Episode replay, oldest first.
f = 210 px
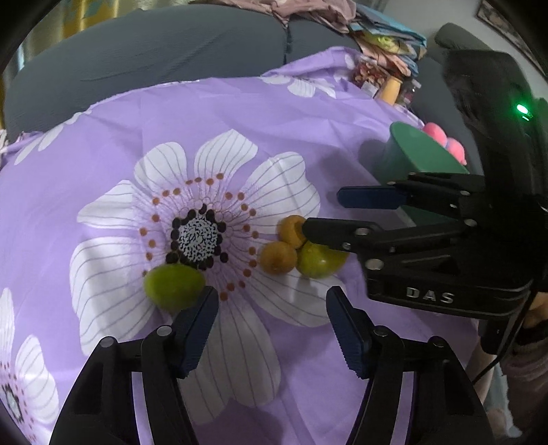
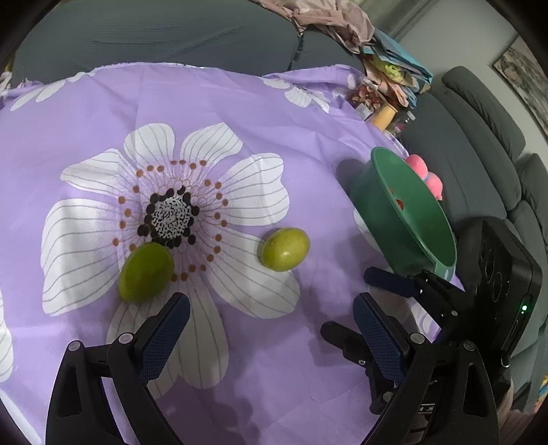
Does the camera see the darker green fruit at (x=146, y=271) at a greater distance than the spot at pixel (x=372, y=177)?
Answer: no
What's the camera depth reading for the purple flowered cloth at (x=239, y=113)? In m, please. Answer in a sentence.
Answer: The scene depth at the purple flowered cloth at (x=239, y=113) is 0.269 metres.
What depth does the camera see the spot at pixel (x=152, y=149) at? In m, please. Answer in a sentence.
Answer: From where the picture was taken, the spot at pixel (x=152, y=149) is about 0.153 metres away.
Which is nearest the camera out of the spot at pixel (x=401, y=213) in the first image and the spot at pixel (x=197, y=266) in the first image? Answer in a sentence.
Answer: The spot at pixel (x=401, y=213) in the first image and the spot at pixel (x=197, y=266) in the first image differ in depth, and the closer of them is the spot at pixel (x=197, y=266) in the first image.
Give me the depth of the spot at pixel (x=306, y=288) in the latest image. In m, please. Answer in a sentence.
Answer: Looking through the camera, the spot at pixel (x=306, y=288) in the latest image is about 0.186 metres away.
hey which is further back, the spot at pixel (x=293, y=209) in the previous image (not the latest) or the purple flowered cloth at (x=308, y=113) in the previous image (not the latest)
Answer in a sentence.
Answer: When the spot at pixel (x=293, y=209) in the previous image (not the latest) and the purple flowered cloth at (x=308, y=113) in the previous image (not the latest) are compared by camera distance, the farther is the purple flowered cloth at (x=308, y=113) in the previous image (not the latest).
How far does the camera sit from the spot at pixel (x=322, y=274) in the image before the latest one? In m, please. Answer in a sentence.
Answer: The spot at pixel (x=322, y=274) in the image before the latest one lies at roughly 0.151 metres from the camera.
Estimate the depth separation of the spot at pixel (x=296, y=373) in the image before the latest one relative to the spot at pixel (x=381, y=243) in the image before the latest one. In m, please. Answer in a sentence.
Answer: Seen from the camera, the spot at pixel (x=296, y=373) in the image before the latest one lies further off than the spot at pixel (x=381, y=243) in the image before the latest one by about 0.033 metres.
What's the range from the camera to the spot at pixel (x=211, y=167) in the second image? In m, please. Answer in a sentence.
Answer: Relative to the camera, the spot at pixel (x=211, y=167) in the second image sits at a depth of 0.169 metres.
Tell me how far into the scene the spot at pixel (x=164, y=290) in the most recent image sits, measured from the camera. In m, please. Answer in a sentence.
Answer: The spot at pixel (x=164, y=290) in the most recent image is at a depth of 0.134 metres.
